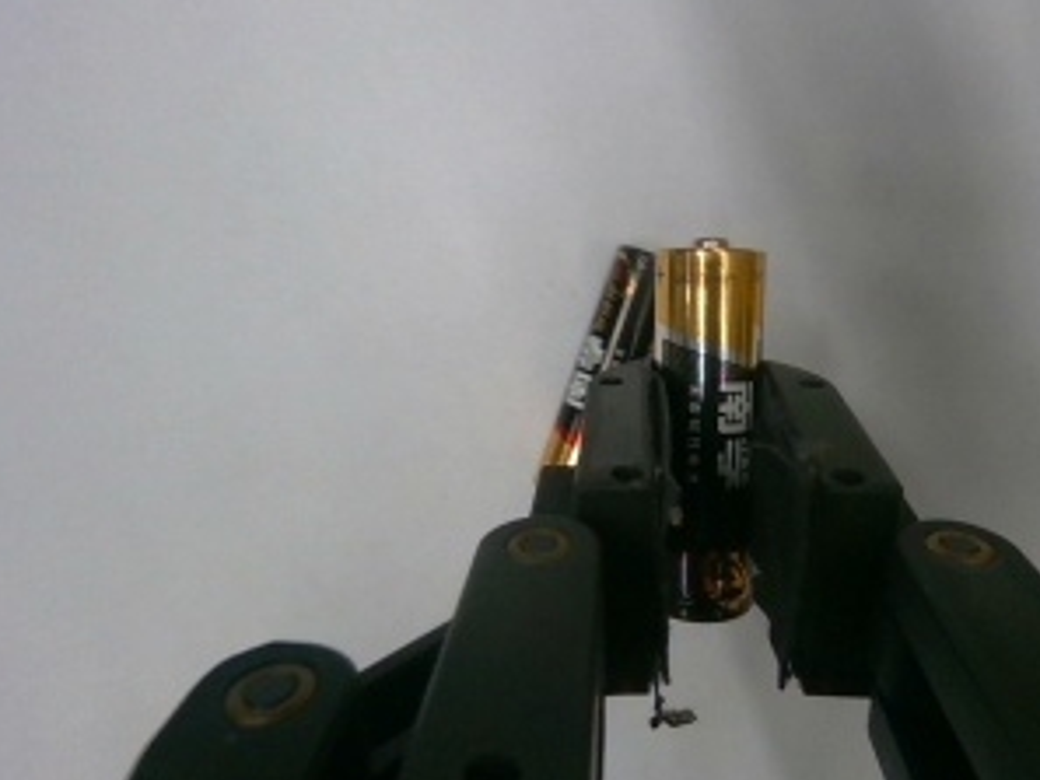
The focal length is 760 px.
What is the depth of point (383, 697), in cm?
6.4
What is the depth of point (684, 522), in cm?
9.7
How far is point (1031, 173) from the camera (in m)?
0.157
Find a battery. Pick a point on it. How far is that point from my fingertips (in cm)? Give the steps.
Where the fingertips would meet: at (689, 431), depth ≈ 11.2 cm
Battery: at (709, 274), depth ≈ 9.5 cm
Forward = object depth - fingertip depth = 9.5 - 11.2 = -1.7 cm
Right of the fingertips ≈ 0.1 cm
Down from the fingertips ≈ -2.1 cm
Straight-line distance = sqrt(forward^2 + right^2 + down^2) = sqrt((-1.7)^2 + 0.1^2 + (-2.1)^2) = 2.7 cm
